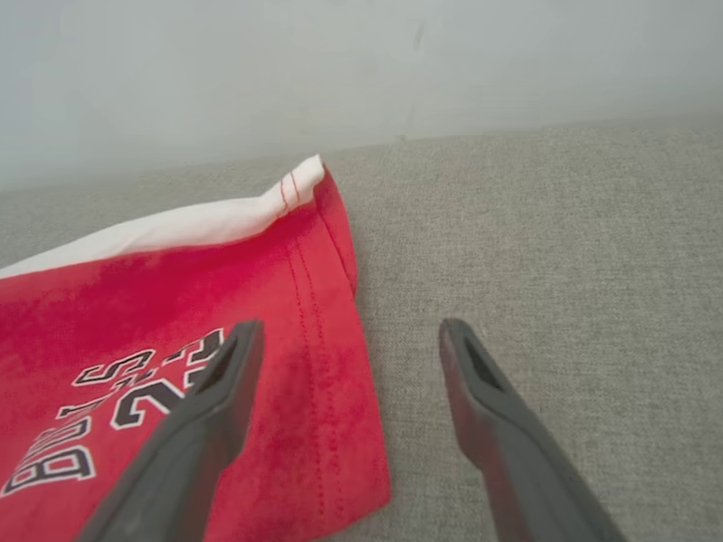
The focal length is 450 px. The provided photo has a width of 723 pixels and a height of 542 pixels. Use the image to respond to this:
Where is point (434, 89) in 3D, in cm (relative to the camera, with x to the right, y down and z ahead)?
(5.9, -14.5, 35.8)

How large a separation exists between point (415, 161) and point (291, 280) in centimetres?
11.3

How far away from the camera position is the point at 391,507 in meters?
0.115

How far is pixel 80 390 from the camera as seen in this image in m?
0.136

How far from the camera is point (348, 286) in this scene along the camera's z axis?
0.148 m

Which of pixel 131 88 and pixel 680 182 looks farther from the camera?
pixel 131 88

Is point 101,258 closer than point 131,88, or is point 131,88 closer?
point 101,258

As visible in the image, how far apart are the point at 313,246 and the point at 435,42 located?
0.245 metres

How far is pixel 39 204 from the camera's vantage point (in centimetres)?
29.2

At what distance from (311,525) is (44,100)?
49.4 centimetres

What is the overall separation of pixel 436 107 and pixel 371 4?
0.092 m

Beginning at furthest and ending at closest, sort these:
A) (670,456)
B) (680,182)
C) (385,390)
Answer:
(680,182)
(385,390)
(670,456)

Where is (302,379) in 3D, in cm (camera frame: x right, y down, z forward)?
(-1.6, 3.1, 12.5)

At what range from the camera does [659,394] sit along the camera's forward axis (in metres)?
0.117

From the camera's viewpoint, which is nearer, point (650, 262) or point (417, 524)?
point (417, 524)

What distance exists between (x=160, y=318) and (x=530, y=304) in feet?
0.414

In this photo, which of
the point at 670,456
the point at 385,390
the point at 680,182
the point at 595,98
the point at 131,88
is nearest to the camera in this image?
the point at 670,456

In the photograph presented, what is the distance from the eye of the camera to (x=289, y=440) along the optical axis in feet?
0.380

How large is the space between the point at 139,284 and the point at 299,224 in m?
0.058

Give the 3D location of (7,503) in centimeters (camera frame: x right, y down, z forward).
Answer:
(-8.5, 5.6, 10.3)

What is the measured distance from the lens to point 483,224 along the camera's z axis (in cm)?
17.8

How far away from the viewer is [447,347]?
0.321 ft

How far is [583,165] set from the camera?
0.195 m
